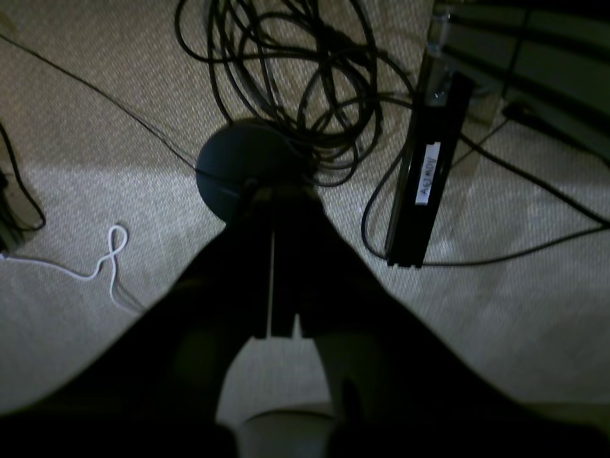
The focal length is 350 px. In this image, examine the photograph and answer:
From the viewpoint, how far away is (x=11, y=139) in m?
0.29

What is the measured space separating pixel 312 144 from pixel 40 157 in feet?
0.80

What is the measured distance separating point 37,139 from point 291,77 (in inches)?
8.99

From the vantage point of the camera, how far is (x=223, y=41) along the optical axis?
0.25 meters

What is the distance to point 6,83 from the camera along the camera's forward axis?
0.876 feet

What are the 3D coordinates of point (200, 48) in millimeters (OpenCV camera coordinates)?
(-77, -132, 248)

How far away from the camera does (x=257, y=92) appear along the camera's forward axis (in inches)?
10.43

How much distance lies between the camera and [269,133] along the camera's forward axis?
267mm

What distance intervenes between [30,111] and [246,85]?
0.613ft

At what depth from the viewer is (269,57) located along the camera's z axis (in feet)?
0.83

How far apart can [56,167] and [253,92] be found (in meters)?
0.20

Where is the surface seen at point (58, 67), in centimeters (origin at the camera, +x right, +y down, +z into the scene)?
(-19.1, -12.5, 25.7)

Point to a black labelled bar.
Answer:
(424, 172)

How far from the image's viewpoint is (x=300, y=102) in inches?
10.56

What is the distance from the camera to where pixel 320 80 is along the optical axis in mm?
260
